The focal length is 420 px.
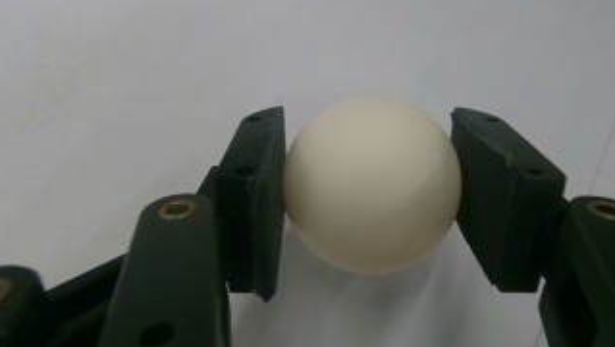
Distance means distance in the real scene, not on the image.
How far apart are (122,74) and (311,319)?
0.312ft

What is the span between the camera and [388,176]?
0.232 feet

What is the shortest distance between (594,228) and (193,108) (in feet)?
0.364

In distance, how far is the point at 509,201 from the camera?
0.232ft

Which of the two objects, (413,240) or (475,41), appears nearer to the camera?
(413,240)

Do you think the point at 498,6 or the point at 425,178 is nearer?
the point at 425,178

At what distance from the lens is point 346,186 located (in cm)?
7.1

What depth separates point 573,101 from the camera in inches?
5.73

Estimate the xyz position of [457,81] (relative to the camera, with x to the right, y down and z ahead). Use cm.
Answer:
(5.4, -3.3, 14.5)

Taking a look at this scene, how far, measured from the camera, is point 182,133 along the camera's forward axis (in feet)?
0.424

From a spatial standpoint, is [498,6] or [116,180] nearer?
[116,180]

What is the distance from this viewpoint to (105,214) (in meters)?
0.118

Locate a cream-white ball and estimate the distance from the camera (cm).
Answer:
[373,184], 7.1 cm

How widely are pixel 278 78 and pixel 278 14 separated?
0.091ft

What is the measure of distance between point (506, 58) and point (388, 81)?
49mm

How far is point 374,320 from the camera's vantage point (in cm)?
11.0

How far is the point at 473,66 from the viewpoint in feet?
0.487

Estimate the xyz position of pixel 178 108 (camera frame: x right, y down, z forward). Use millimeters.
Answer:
(-39, -20, 133)
